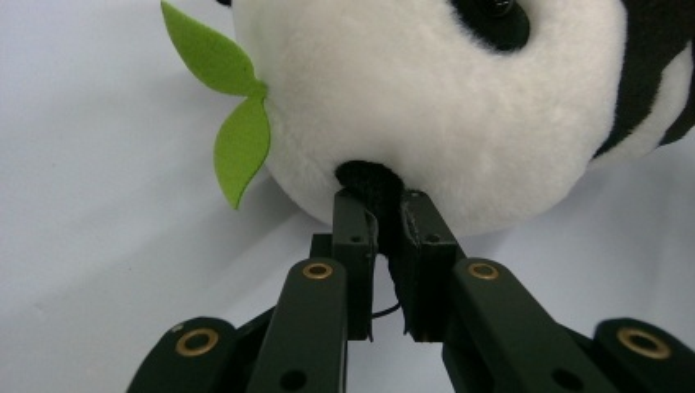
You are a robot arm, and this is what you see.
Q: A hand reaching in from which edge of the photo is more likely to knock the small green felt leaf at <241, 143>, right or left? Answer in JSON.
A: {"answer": "left"}
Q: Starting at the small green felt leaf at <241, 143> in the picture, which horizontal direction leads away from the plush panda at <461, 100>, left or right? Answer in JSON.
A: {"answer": "left"}
